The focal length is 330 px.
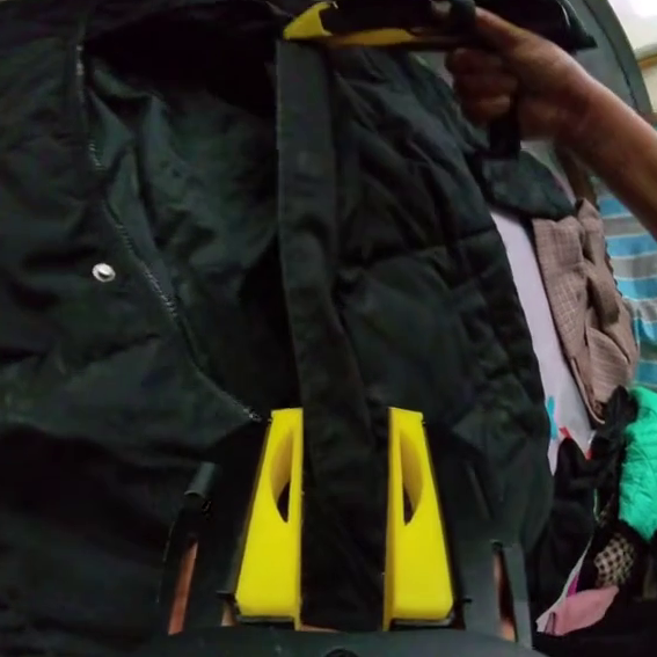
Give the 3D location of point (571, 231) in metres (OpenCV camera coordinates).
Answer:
(0.377, -0.179, 0.435)

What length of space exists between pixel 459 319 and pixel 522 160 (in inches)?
16.33

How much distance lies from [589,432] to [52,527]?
64.2 centimetres

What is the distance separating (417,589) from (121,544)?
0.12 metres

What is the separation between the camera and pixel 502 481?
8.05 inches

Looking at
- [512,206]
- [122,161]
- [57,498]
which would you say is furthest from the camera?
[512,206]

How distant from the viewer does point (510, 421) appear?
0.23 m

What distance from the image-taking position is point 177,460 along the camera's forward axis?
4.69 inches

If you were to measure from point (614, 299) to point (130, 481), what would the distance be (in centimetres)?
76.2

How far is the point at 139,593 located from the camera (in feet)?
0.30

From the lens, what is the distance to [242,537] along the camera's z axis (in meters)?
0.06

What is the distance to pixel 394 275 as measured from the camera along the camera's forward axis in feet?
0.63

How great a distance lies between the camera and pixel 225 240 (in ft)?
0.51

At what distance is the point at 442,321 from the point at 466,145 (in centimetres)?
20.8

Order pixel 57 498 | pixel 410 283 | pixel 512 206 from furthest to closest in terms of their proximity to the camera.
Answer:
pixel 512 206
pixel 410 283
pixel 57 498

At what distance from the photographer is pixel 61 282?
0.11 meters

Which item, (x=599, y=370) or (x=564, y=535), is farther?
(x=599, y=370)

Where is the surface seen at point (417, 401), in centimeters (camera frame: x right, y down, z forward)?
(5.0, 3.9, 17.5)

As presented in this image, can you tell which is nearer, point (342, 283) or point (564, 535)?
point (342, 283)

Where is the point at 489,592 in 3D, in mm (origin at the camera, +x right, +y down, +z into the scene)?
(36, 54, 49)

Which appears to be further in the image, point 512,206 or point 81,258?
point 512,206

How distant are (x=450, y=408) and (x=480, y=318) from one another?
8.4cm

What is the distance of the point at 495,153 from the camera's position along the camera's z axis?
14.95 inches
